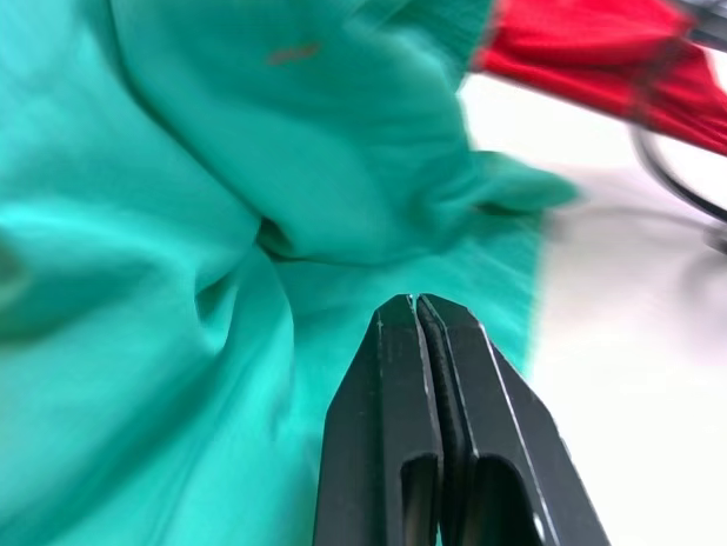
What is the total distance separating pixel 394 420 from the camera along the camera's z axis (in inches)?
2.37

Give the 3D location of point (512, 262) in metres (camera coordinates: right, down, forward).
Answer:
(0.054, -0.004, 0.169)

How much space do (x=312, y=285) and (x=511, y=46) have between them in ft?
0.799

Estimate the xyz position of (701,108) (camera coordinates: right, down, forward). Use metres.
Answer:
(0.209, -0.101, 0.281)

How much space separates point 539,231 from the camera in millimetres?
184

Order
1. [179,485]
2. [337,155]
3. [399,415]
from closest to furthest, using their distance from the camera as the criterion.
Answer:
[399,415] → [179,485] → [337,155]

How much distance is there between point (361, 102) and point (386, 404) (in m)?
0.076

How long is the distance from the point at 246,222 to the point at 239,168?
17mm

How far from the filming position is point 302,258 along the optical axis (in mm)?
142

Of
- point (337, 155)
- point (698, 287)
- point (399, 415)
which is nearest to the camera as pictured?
point (399, 415)

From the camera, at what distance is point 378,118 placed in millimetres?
116

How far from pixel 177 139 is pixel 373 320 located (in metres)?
0.060

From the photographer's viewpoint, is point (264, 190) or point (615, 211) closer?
point (264, 190)

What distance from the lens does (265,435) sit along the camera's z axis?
0.094 meters

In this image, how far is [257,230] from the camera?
0.126m

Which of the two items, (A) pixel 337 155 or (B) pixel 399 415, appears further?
(A) pixel 337 155

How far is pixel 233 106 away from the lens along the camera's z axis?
10.1 centimetres

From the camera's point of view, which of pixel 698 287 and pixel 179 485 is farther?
pixel 698 287

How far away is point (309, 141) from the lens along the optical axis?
0.382ft

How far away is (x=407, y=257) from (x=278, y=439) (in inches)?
3.18

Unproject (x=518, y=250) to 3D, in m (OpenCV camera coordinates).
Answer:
(0.058, -0.009, 0.174)

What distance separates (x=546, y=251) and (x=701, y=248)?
3.30 inches

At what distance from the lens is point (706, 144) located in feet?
0.899
